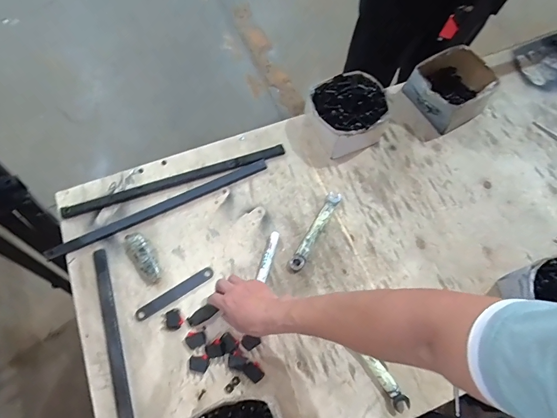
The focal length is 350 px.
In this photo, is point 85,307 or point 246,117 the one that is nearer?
point 85,307

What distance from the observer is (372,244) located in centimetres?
68.2

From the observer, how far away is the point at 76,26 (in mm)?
2033

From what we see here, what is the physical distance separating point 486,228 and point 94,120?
6.207 ft

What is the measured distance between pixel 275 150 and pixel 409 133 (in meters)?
0.30

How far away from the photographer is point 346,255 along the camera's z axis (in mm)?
672

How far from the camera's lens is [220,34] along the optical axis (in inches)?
81.54

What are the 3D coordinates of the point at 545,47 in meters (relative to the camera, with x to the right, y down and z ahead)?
(0.663, -0.400, 0.878)

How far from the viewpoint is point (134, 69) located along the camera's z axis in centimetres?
197.4

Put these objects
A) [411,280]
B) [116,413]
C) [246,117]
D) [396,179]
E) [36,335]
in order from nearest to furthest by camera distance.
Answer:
[116,413], [411,280], [396,179], [36,335], [246,117]

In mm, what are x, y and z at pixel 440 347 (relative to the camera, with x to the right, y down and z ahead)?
(149, 126, 323)

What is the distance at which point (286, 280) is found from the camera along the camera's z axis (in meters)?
0.65

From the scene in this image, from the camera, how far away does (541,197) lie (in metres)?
0.73

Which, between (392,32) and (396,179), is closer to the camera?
(396,179)

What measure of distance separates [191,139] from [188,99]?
0.721 ft

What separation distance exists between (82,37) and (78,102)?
0.44 m

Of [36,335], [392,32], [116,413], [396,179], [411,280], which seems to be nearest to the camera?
[116,413]

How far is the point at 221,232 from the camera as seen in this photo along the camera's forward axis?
0.69 meters

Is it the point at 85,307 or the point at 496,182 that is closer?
the point at 85,307

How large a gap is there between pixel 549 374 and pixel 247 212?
54.1 centimetres

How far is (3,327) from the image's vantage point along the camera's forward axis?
1443 mm

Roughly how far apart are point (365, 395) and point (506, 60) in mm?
872

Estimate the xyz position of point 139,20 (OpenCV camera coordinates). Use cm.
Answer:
(-82.7, -111.8, 209.7)
